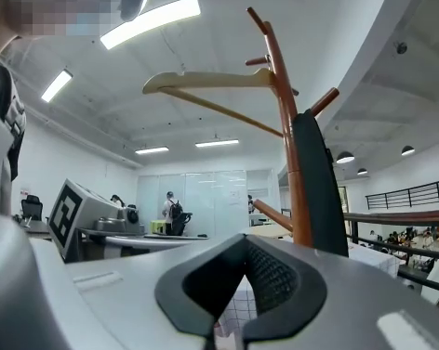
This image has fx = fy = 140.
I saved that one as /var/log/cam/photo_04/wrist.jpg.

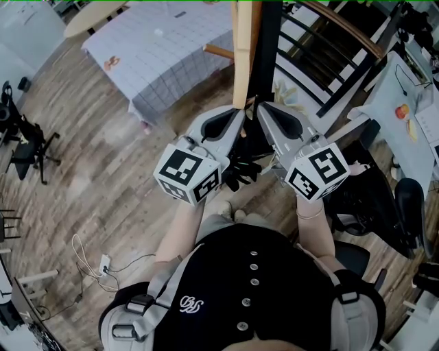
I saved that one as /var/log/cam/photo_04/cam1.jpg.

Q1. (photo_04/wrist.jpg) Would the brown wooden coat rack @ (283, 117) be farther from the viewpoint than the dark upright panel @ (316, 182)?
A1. Yes

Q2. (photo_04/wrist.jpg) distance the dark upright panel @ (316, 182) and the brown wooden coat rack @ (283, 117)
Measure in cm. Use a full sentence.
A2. From the dark upright panel @ (316, 182) to the brown wooden coat rack @ (283, 117) it is 13 cm.

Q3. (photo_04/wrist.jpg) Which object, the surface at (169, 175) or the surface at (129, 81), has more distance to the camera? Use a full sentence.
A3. Seen from the camera, of the surface at (169, 175) and the surface at (129, 81) the further one is the surface at (169, 175).

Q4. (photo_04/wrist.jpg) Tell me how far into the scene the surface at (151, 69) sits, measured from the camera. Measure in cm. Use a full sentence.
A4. In camera coordinates, the surface at (151, 69) has a depth of 235 cm.

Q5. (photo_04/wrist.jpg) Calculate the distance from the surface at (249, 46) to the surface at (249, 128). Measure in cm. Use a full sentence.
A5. In the real scene, the surface at (249, 46) and the surface at (249, 128) are separated by 251 cm, point to point.

